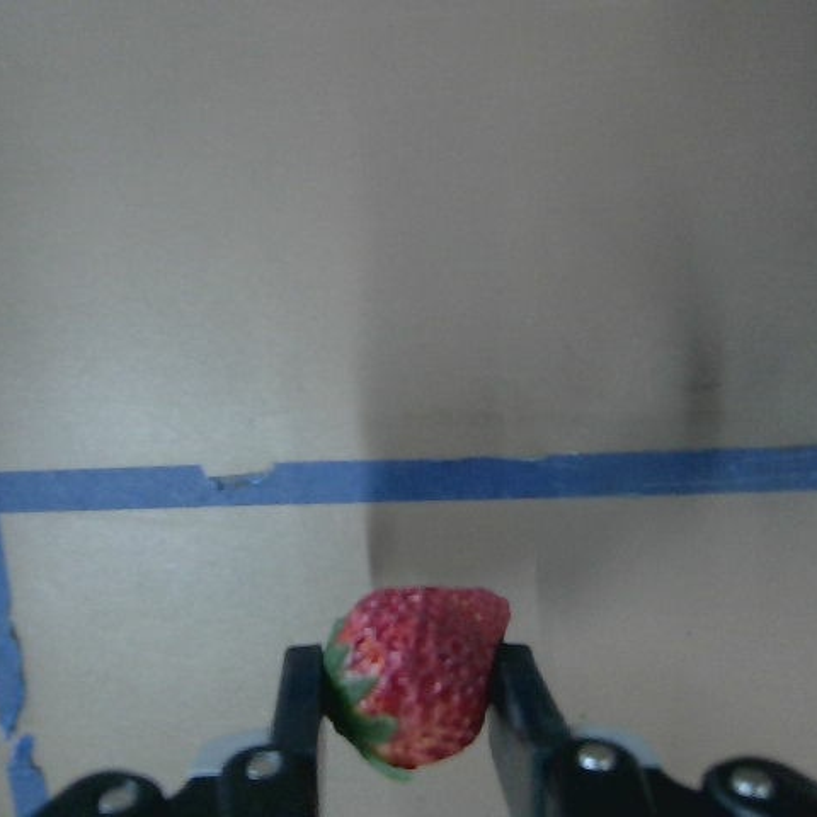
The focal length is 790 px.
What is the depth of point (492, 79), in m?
0.15
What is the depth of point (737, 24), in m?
0.14
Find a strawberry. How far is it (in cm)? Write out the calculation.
Pixel: (409, 656)
Endpoints: (383, 771), (429, 588)
Size in pixels = √((429 − 383)² + (771 − 588)²) = 189 px
True size ≈ 3.3 cm
Depth = focal length × true size / size in pixels = 790 × 3.3 / 189 = 13.8 cm
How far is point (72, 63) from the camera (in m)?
0.16
